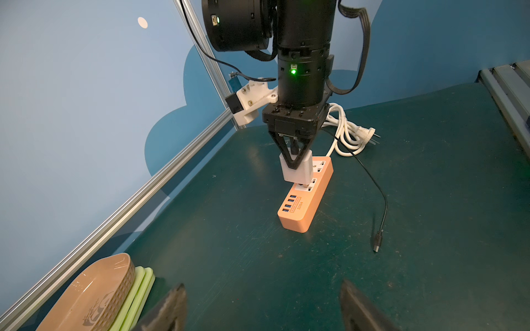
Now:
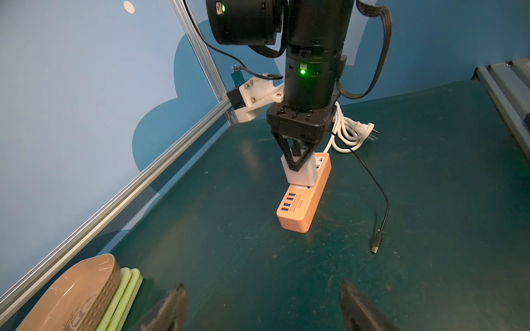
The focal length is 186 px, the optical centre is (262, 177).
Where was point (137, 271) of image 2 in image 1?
[150, 269]
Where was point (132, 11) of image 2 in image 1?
[145, 25]
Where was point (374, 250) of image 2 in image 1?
[376, 249]
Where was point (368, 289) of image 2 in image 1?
[370, 286]
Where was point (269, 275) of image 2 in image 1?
[275, 273]
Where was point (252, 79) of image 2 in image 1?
moved
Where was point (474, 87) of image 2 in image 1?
[477, 89]
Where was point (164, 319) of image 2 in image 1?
on the gripper
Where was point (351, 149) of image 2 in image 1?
[353, 153]
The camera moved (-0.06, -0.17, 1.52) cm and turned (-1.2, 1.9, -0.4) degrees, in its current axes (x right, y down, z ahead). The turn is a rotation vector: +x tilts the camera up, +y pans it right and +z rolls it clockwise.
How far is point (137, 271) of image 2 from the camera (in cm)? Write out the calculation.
Same point in image 1: (150, 269)
Lens distortion: small, but non-square pixels can throw off triangulation
Depth ≈ 32.4 cm
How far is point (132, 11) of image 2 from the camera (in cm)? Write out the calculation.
Same point in image 1: (145, 25)
Lens distortion: small, but non-square pixels can throw off triangulation
Depth ≈ 46.0 cm
